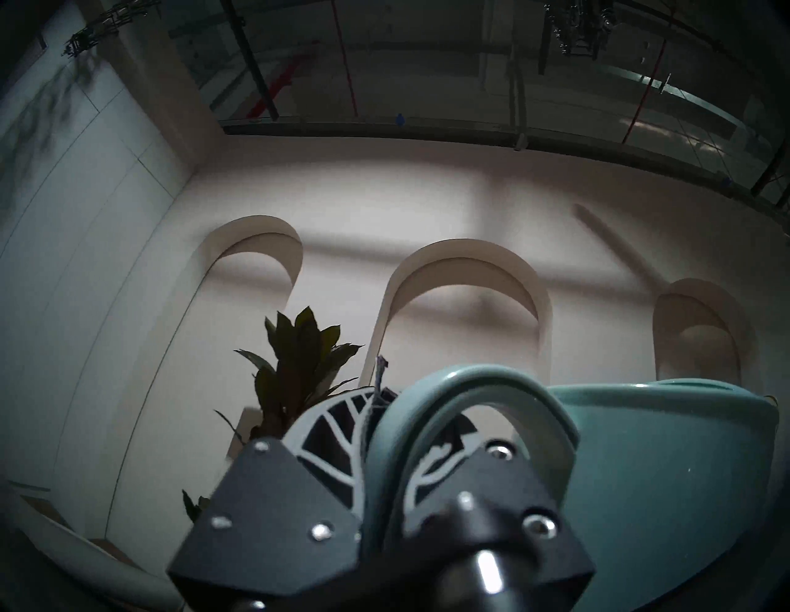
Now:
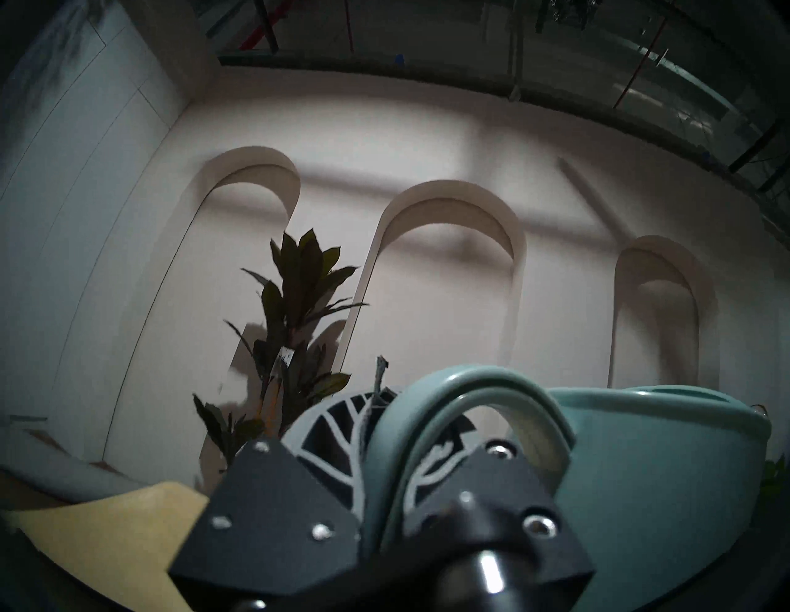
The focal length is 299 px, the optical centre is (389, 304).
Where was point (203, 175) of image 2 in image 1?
[206, 245]
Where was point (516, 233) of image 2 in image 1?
[538, 290]
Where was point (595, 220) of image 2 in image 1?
[622, 268]
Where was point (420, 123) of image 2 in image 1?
[424, 182]
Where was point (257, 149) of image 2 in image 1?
[260, 218]
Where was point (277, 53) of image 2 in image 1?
[278, 120]
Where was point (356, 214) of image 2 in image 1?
[361, 281]
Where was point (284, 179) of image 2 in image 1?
[287, 247]
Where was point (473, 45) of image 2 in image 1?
[473, 97]
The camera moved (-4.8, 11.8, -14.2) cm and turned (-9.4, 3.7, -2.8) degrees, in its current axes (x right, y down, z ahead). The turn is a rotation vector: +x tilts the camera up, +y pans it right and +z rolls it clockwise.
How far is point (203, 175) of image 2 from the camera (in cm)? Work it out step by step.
Match in image 1: (206, 245)
Lens distortion: too large to triangulate
Estimated depth ≈ 180.2 cm
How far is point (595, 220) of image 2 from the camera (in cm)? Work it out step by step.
Match in image 1: (622, 268)
Lens distortion: too large to triangulate
Estimated depth ≈ 157.0 cm
